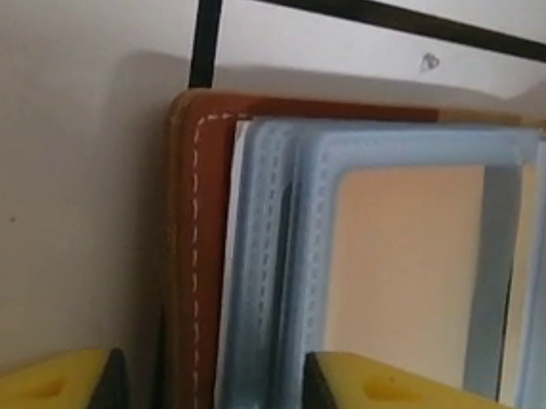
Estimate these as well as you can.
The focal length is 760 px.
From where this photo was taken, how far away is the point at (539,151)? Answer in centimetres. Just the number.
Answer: 13.5
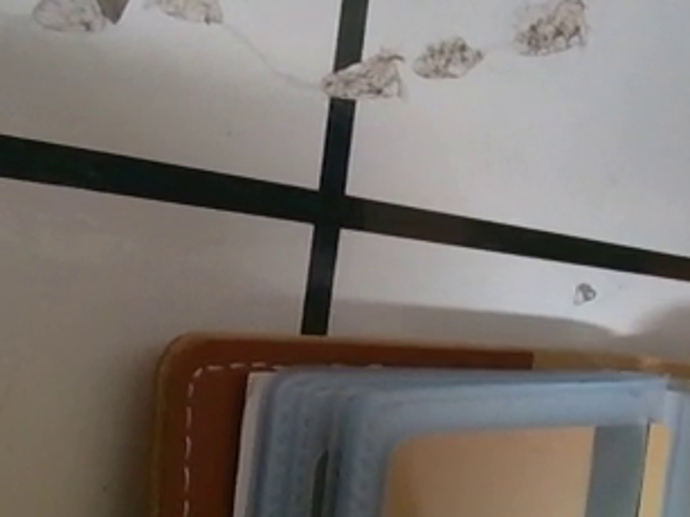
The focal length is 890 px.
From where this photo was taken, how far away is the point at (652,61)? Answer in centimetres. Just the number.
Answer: 14.1
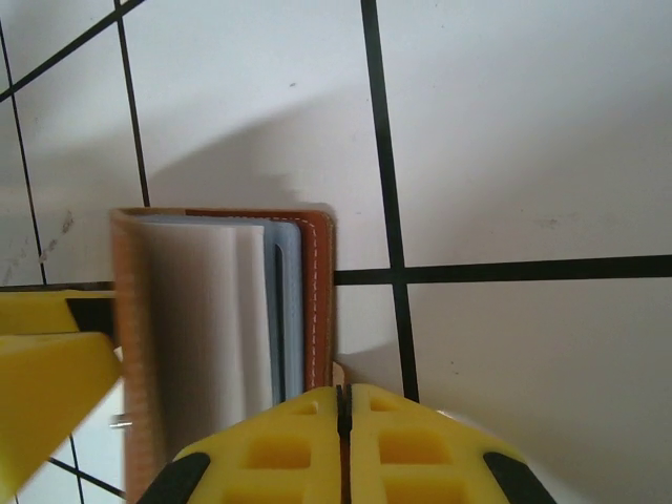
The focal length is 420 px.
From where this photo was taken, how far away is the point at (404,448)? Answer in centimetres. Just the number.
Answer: 7.2
